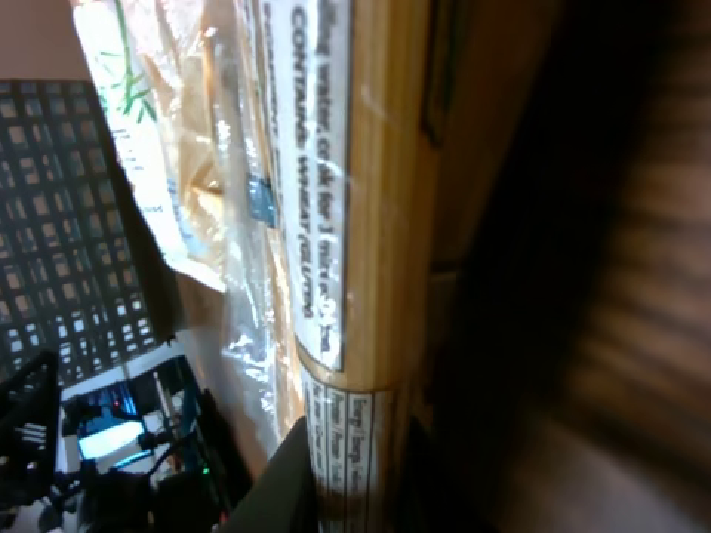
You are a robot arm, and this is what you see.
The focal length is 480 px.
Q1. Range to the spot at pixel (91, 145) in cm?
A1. 54.1 cm from the camera.

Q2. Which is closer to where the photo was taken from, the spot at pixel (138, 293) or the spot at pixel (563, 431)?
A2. That would be the spot at pixel (563, 431).

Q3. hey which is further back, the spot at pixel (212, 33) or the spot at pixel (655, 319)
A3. The spot at pixel (212, 33), it's more distant.

